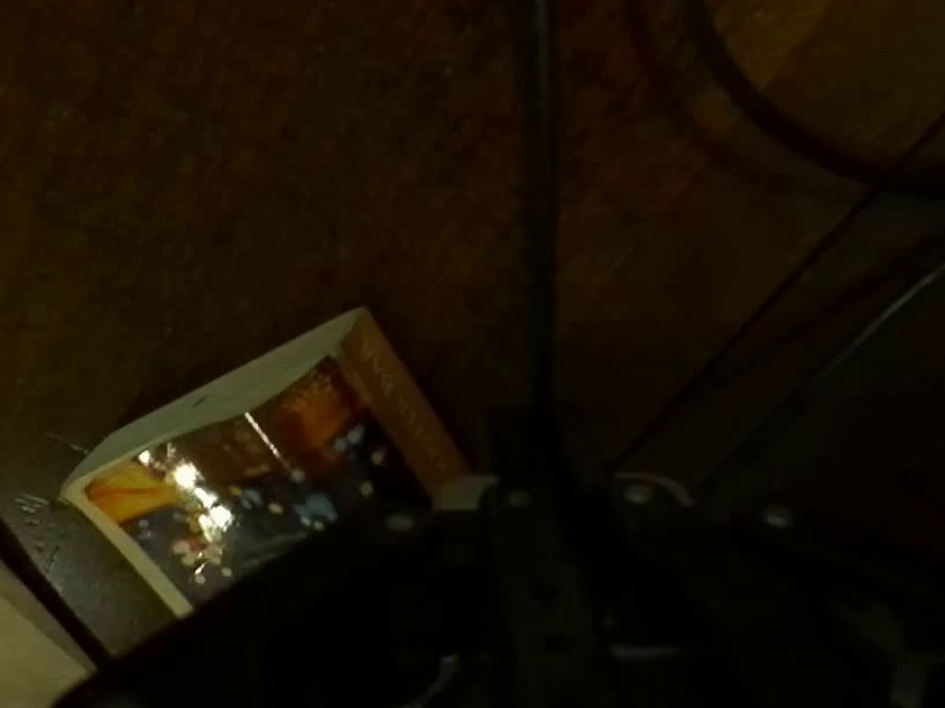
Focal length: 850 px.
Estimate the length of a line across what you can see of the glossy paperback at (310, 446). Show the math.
Physical span ≈ 11.2 cm
Edge pixels: (115, 548), (419, 391)
Apparent span = sqrt((419 - 115)^2 + (548 - 391)^2) = 342 px
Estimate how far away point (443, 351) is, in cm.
25.5
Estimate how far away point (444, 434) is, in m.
0.265
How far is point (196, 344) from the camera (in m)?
0.268
